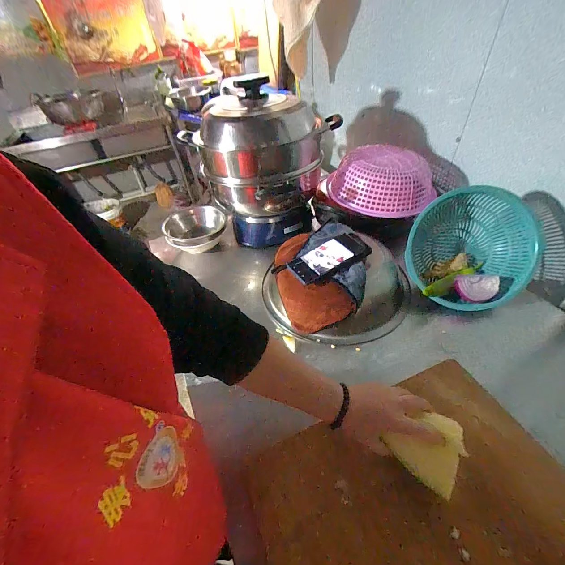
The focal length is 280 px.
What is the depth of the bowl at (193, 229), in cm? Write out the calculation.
Edges: (161, 228), (226, 228)
Real span ≈ 20.7 cm
Span in the image = 226 - 161 = 65 px
Distance from the camera = focal length × real span / span in the image = 280 × 20.7 / 65 = 89.2 cm
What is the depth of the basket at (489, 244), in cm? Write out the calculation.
Edges: (404, 250), (542, 250)
Real span ≈ 33.0 cm
Span in the image = 542 - 404 = 138 px
Distance from the camera = focal length × real span / span in the image = 280 × 33.0 / 138 = 67.0 cm
